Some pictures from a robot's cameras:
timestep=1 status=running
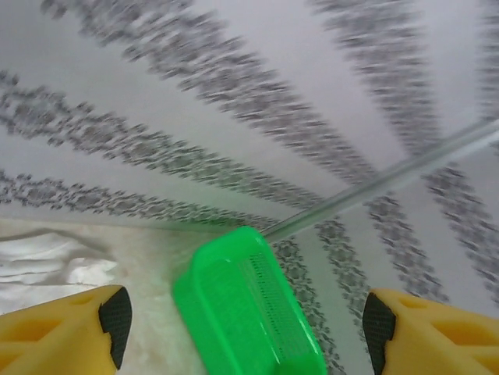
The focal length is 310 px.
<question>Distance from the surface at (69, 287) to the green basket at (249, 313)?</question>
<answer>0.394 meters</answer>
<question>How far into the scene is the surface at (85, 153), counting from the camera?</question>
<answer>0.336 meters</answer>
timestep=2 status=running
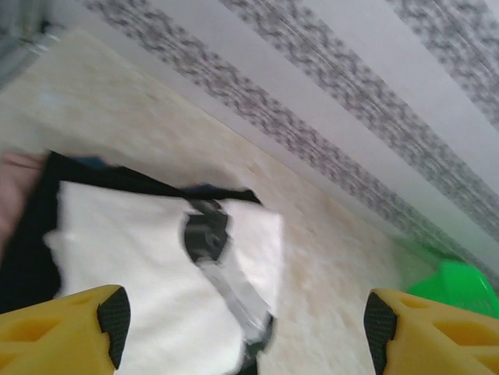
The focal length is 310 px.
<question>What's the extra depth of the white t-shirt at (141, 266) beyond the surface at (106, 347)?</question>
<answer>0.179 meters</answer>
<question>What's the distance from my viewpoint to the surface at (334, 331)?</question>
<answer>0.509 meters</answer>
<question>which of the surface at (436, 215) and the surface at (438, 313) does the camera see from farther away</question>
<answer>The surface at (436, 215)</answer>
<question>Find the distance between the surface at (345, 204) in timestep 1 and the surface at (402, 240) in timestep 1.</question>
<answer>0.149 meters</answer>
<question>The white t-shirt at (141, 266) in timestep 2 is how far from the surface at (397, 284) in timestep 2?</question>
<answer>0.621 meters</answer>
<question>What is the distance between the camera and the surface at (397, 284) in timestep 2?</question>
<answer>0.683 meters</answer>
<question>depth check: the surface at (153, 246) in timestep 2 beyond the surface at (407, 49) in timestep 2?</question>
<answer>No</answer>
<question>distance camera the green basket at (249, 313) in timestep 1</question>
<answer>0.686 meters</answer>
